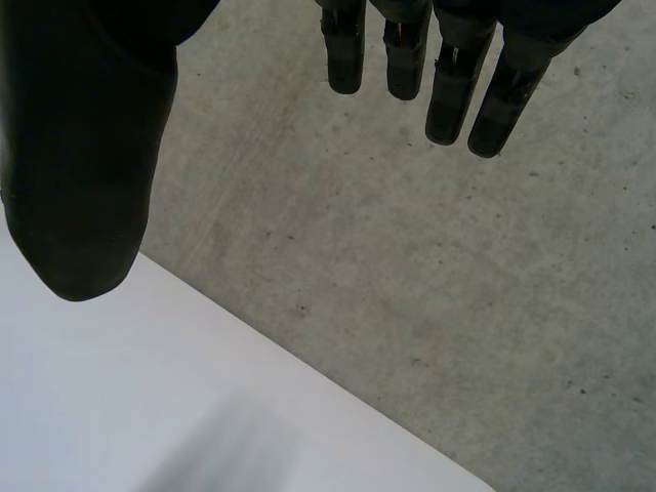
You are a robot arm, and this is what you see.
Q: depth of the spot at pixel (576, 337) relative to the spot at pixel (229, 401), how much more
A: 10.2 cm
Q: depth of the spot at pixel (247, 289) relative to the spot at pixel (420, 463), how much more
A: 9.2 cm
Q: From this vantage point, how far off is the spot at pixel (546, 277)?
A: 60.1 cm
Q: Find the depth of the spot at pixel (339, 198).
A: 64.3 cm
